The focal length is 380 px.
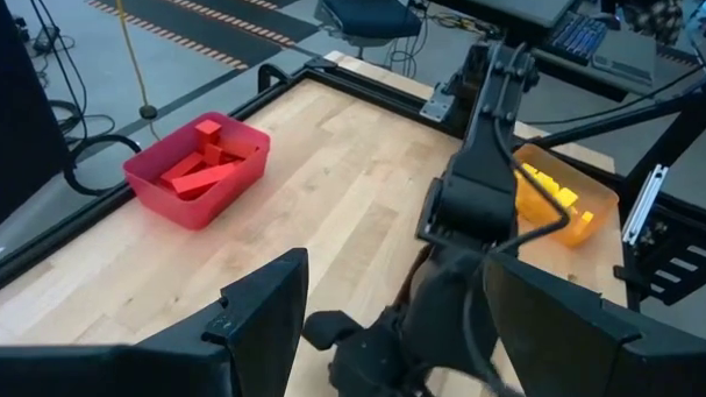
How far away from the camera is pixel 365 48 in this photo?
2544 mm

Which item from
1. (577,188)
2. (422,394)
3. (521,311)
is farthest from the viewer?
(577,188)

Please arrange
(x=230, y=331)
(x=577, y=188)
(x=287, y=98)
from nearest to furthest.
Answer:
(x=230, y=331) < (x=577, y=188) < (x=287, y=98)

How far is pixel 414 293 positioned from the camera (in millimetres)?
249

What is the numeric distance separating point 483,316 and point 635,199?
26.15 inches

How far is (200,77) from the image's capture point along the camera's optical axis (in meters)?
2.60

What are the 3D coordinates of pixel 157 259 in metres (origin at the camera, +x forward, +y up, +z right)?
(0.489, -0.079, -0.253)

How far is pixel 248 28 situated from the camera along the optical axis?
10.737 feet

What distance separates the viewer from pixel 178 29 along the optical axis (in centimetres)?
306.2

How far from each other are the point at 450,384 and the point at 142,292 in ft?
1.25

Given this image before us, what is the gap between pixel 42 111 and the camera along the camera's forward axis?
148.2 centimetres

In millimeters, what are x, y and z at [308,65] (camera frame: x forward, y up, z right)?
(907, 316, -105)

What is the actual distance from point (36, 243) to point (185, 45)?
284.0cm

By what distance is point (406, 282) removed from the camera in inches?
12.57

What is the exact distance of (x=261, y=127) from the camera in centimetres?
72.7

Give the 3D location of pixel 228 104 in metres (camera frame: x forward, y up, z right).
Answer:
(2.419, 0.599, -0.790)

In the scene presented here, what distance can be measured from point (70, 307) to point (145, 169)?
0.20 metres

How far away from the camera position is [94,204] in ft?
1.68

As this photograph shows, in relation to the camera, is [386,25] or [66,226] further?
[386,25]

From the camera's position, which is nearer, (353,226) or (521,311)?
(521,311)

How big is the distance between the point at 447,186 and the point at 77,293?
437mm

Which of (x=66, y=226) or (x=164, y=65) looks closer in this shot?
(x=66, y=226)

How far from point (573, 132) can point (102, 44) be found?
3041 millimetres
